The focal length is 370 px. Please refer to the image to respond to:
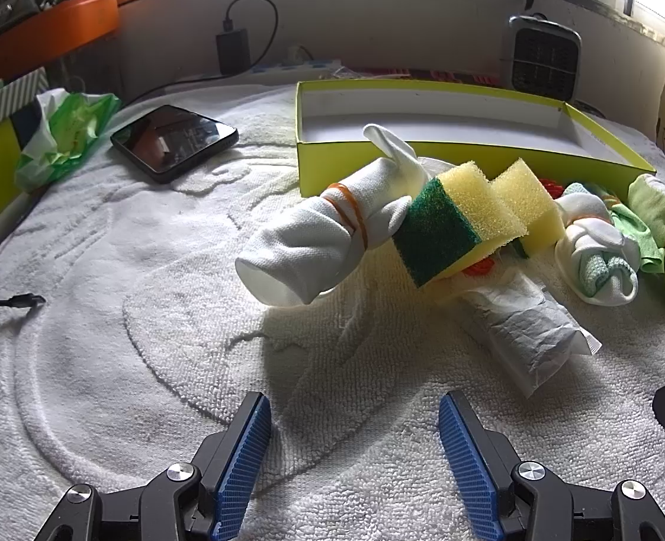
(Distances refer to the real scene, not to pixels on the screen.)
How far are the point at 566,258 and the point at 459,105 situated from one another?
21.8cm

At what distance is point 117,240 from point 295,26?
19.32 inches

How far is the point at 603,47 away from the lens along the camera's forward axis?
0.45m

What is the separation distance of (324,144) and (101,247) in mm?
148

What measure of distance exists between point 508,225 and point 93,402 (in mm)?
176

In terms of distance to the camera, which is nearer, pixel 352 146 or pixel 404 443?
pixel 404 443

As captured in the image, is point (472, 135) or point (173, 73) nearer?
point (472, 135)

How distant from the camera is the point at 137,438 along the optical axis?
0.11m

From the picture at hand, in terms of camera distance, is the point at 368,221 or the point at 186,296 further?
the point at 186,296

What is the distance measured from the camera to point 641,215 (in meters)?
0.17

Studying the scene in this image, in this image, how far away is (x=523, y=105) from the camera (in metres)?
0.31

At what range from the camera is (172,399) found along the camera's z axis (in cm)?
12.2

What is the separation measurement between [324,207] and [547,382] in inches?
4.36

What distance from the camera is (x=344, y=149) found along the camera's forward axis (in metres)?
0.19

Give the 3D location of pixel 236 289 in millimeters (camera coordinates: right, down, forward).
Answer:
(-44, 8, 163)

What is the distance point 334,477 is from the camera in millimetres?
102

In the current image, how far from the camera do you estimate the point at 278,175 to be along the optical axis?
0.24 m

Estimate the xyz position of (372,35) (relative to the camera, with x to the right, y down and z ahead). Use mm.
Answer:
(59, -390, 511)

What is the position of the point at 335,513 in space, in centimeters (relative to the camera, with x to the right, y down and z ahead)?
(0.0, 7.2, 9.2)

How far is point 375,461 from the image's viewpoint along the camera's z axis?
104mm

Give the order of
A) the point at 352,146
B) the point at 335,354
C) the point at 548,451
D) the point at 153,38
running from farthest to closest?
1. the point at 153,38
2. the point at 352,146
3. the point at 335,354
4. the point at 548,451

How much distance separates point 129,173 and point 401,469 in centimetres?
29.0

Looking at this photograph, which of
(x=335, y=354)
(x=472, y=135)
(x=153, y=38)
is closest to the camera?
(x=335, y=354)
